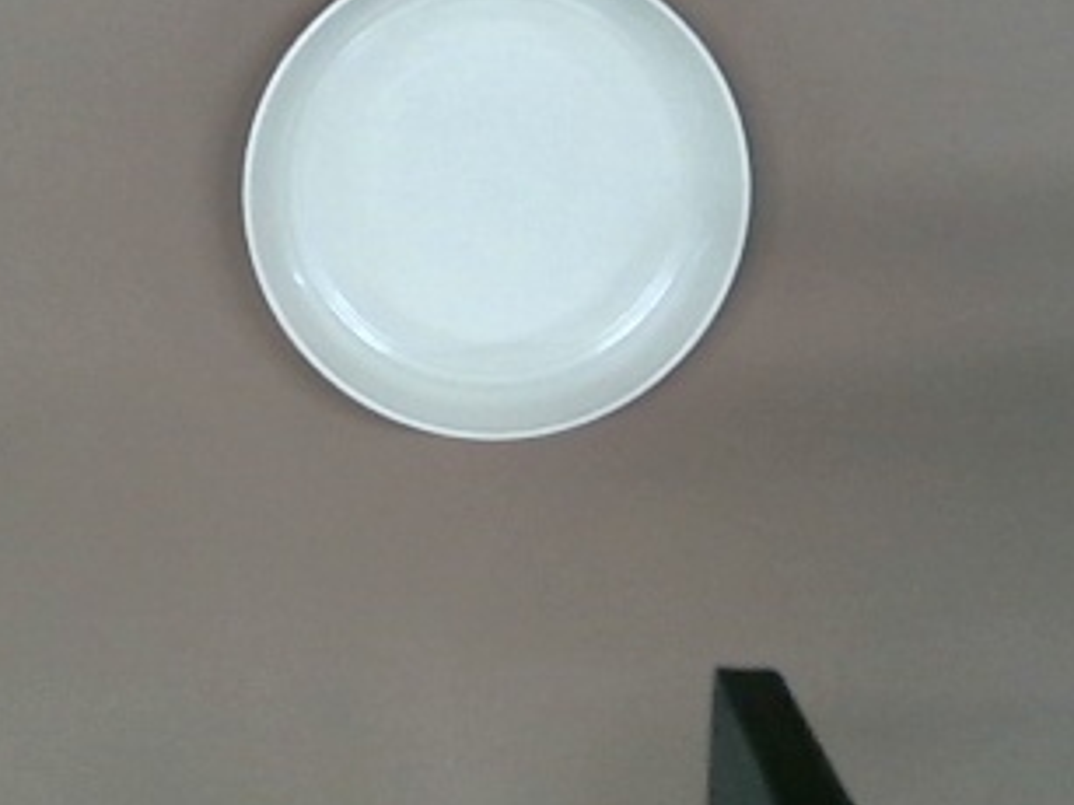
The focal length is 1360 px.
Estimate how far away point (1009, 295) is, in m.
0.561
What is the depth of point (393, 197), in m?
0.549
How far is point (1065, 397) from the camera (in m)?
0.570
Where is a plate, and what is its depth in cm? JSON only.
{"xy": [495, 166], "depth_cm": 54.6}
